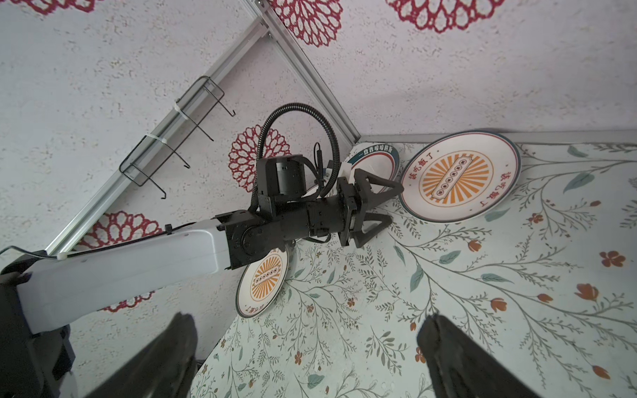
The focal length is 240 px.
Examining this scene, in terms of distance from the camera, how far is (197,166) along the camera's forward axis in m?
0.540

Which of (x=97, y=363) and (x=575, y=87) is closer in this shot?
(x=575, y=87)

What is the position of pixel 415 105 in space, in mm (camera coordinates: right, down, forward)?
(204, -187, 502)

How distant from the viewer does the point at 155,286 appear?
0.263 meters

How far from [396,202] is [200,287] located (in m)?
0.510

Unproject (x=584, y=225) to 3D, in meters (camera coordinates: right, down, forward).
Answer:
(0.293, 0.028, 0.267)

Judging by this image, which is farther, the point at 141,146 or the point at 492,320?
the point at 141,146

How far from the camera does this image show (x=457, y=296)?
30.7 centimetres

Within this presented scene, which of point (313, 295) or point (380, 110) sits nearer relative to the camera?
point (313, 295)

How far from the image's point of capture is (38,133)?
39.7cm

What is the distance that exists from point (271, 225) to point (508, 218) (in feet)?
1.041

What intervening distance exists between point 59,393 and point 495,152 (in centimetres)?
60.9

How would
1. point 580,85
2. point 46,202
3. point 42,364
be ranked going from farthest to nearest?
1. point 46,202
2. point 580,85
3. point 42,364

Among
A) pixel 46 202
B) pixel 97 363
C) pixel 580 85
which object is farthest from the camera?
pixel 97 363

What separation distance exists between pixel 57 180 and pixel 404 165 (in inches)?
26.07

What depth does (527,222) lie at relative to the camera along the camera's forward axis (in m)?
0.304

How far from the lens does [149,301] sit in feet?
1.776

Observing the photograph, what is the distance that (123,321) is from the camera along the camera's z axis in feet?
1.713

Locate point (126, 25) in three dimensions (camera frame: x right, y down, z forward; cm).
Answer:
(-36.0, -30.4, 42.8)

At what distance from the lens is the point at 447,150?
0.442 m

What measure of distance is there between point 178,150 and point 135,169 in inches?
3.52

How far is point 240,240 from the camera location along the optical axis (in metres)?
0.299

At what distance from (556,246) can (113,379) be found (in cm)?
38.5
